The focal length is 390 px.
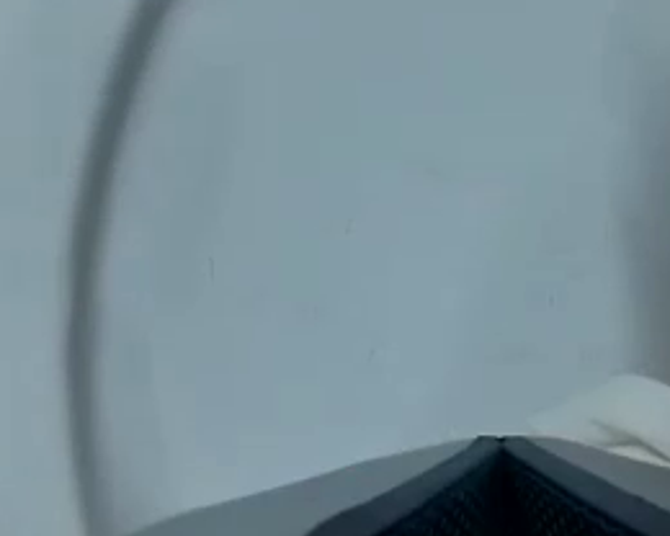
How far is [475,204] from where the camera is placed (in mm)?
391

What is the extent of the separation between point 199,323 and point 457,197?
1.110ft

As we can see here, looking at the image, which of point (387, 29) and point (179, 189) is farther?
point (179, 189)

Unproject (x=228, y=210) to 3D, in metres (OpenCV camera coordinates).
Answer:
(-0.125, -0.066, 0.468)

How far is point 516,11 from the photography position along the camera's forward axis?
14.23 inches

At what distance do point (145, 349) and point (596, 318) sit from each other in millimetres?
556

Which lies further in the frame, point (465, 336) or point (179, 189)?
point (179, 189)

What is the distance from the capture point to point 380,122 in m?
0.41

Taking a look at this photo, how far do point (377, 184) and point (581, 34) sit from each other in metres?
0.30

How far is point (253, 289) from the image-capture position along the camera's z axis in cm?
46.7

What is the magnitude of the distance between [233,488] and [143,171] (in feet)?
1.35

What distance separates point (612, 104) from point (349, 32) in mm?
321

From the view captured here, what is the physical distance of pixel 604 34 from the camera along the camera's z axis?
13.10 inches

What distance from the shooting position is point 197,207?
0.48m

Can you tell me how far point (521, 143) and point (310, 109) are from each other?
9.50 inches

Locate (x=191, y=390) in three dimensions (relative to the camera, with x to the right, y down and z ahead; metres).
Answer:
(-0.184, 0.150, 0.501)

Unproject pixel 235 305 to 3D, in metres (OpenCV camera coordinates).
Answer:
(-0.116, 0.043, 0.474)

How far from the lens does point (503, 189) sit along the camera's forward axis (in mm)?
381

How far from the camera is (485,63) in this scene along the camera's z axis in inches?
14.83

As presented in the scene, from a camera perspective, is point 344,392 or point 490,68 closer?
point 490,68

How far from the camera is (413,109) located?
1.321 feet
